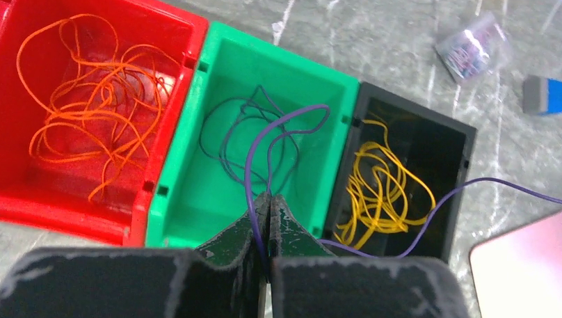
sensor-to-red bin @ (172, 21) distance (m): 0.212
the spot at (296, 191) vs the spot at (94, 239) closest: spot at (94, 239)
the black bin @ (435, 126) observed depth (m): 0.261
the green bin @ (316, 74) distance from lens (m): 0.229
